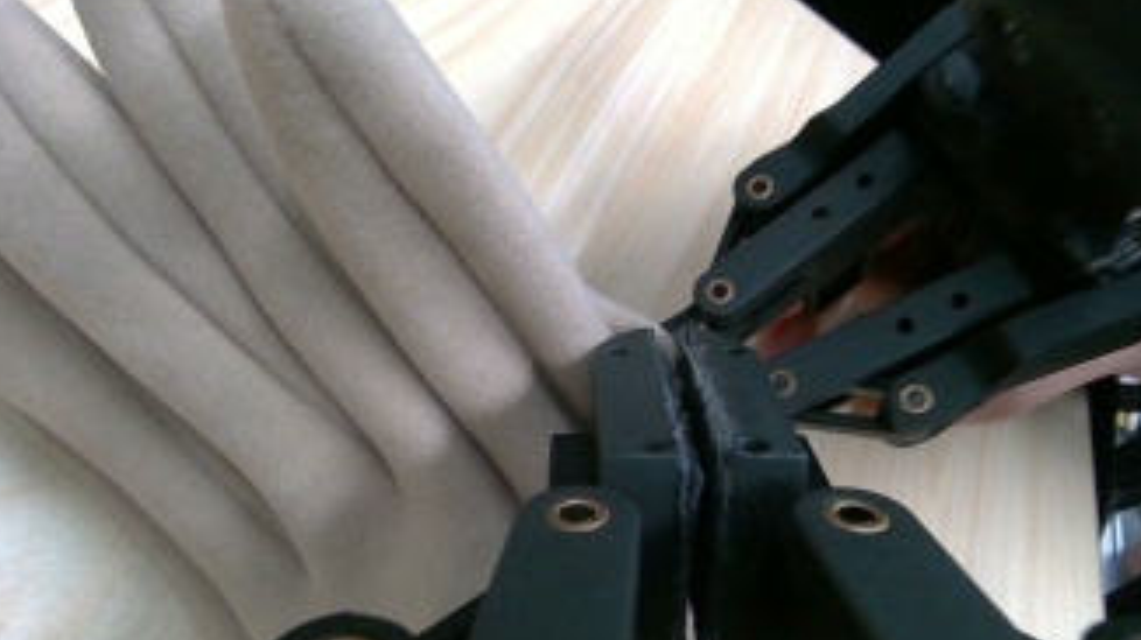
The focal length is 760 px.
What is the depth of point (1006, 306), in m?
0.128
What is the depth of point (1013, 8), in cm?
11.7
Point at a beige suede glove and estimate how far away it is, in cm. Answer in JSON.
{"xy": [211, 246], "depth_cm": 11.6}
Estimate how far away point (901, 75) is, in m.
0.149
